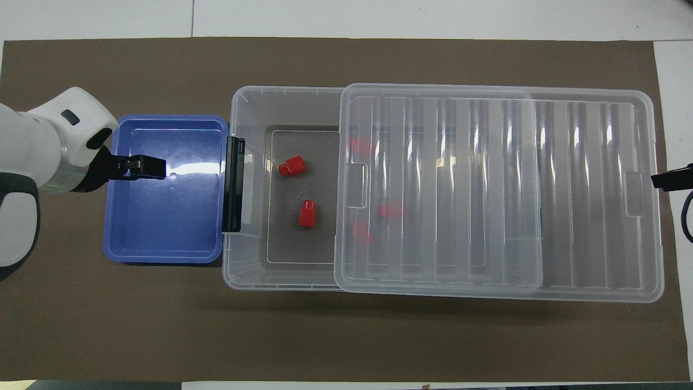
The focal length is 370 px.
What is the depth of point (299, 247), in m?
0.842
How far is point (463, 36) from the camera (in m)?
0.904
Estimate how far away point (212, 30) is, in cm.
90.6
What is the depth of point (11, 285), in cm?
83.8
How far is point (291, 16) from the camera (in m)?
0.913
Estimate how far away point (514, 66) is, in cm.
88.8
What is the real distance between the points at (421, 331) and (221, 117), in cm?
66.0
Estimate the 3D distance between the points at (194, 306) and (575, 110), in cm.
92.0
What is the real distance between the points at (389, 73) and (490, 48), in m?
0.253
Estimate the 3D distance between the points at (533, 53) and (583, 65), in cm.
12.0
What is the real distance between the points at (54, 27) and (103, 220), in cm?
51.0
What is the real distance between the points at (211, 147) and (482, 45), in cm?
69.0
